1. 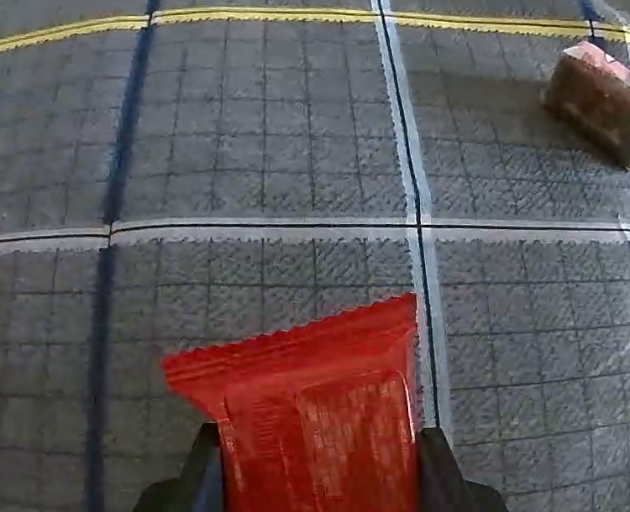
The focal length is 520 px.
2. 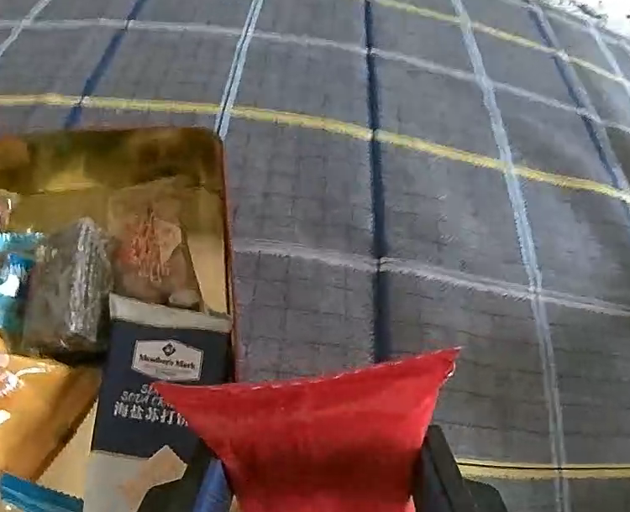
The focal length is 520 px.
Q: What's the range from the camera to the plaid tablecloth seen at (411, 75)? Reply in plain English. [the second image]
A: Roughly 41.0 cm from the viewpoint.
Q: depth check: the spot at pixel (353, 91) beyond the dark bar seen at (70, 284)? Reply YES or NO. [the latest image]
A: YES
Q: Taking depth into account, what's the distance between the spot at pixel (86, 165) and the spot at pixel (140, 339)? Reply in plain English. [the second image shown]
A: Looks like 11.5 cm.
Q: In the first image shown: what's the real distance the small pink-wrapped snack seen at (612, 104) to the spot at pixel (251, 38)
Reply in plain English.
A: About 15.1 cm, straight-line.
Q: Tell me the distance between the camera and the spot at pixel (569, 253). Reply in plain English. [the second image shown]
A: The depth is 32.8 cm.
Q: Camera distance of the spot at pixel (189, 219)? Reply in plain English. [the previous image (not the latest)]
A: That's 17.1 cm.
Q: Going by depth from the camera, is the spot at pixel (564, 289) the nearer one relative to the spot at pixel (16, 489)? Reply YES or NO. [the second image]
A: NO
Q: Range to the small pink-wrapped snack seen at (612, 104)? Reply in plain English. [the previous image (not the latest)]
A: Depth: 17.5 cm.
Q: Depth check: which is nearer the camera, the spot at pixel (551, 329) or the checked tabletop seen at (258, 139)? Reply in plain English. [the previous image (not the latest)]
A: It's the spot at pixel (551, 329).
